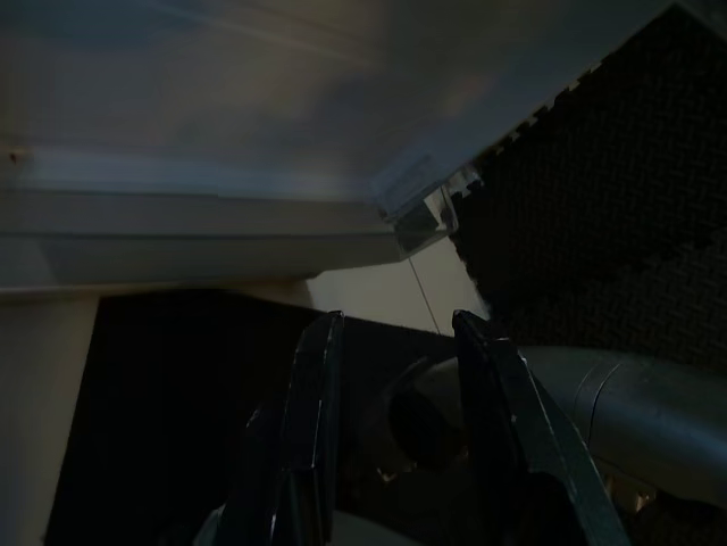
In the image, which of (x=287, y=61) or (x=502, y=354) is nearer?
(x=502, y=354)

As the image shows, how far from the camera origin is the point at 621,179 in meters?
0.794

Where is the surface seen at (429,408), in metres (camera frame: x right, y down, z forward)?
(0.065, 0.131, 0.441)

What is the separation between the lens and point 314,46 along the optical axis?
1.044ft

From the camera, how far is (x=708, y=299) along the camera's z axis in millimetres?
729

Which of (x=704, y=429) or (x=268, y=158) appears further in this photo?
(x=268, y=158)

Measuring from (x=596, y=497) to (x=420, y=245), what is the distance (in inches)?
19.35

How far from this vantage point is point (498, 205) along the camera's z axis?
96.4 cm

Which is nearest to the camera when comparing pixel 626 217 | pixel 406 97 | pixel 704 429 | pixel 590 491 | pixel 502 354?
pixel 590 491

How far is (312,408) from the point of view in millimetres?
74

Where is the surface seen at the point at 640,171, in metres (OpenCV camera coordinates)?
(0.477, -0.176, 0.776)

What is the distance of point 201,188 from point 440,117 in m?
0.241

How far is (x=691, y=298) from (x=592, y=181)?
25.6cm

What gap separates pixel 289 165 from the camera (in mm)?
467

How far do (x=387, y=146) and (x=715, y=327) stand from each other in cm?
62.9

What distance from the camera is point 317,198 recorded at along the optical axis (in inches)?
20.30

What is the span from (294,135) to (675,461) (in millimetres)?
374

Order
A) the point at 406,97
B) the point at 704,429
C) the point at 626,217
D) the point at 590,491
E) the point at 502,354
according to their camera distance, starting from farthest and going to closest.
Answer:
the point at 626,217, the point at 406,97, the point at 704,429, the point at 502,354, the point at 590,491

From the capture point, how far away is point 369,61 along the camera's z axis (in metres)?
0.350

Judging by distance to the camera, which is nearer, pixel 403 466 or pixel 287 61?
pixel 287 61

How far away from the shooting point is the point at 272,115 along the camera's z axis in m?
0.380

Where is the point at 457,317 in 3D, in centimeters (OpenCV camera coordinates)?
(2.6, 1.2, 12.4)

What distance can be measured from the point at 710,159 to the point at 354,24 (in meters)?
0.692
